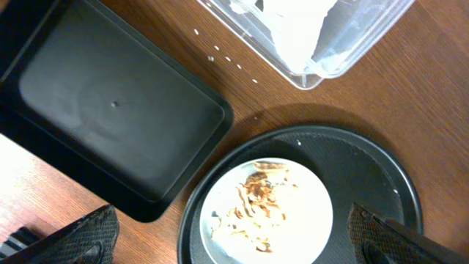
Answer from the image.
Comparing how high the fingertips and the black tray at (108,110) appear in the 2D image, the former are lower.
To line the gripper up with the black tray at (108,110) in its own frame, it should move 16.8 centimetres left and 3.9 centimetres down.
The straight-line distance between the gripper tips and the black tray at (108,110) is 28.2 centimetres.
